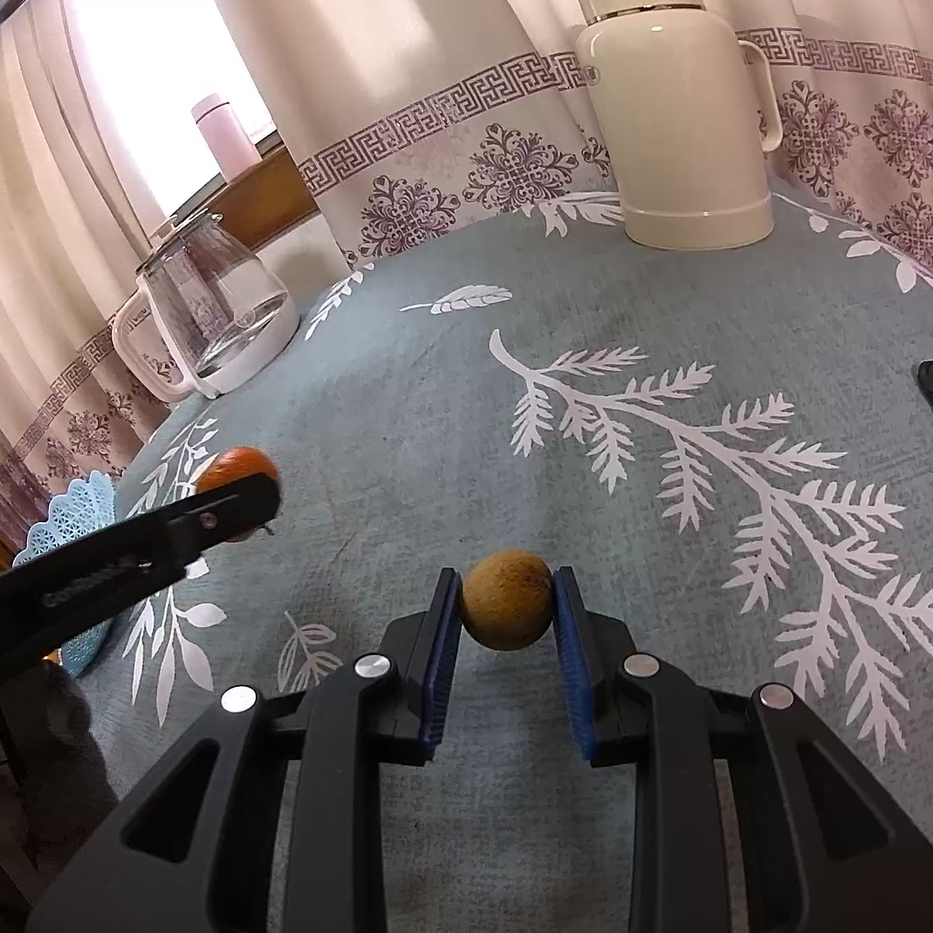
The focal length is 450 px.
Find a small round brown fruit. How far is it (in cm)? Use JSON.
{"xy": [508, 609], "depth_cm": 10.7}
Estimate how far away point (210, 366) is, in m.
0.409
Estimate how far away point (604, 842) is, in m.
0.084
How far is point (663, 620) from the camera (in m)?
0.123
